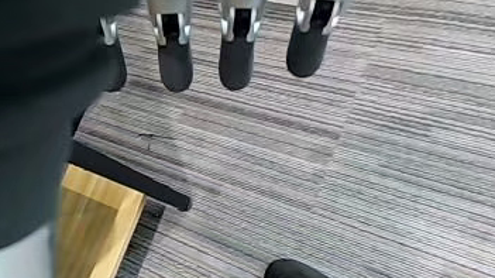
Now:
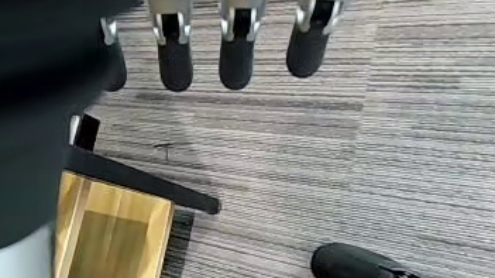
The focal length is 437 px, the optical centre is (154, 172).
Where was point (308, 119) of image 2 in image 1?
[287, 138]
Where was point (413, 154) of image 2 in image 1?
[376, 190]
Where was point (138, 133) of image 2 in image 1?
[126, 119]
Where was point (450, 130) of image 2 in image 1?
[413, 174]
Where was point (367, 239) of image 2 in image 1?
[320, 261]
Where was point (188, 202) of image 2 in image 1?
[160, 196]
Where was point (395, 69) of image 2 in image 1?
[375, 107]
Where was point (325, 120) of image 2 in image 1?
[302, 142]
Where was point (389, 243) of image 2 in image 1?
[339, 268]
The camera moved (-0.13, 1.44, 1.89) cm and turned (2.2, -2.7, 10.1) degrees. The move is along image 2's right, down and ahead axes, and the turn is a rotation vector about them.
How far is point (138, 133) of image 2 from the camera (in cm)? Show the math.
In image 1: (126, 119)
Lens distortion: small
Without the rotation = (126, 119) rotated by (-2.2, 2.7, -10.1) degrees = (139, 140)
Disparity in y = 140 - 133 = 7 px, too small to triangulate
Depth by eye: about 74.2 cm
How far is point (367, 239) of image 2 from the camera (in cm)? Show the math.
In image 1: (320, 261)
Lens distortion: small
Without the rotation = (320, 261) rotated by (-2.2, 2.7, -10.1) degrees = (360, 247)
Disparity in y = 247 - 239 = 8 px, too small to triangulate
Depth by eye: about 54.4 cm
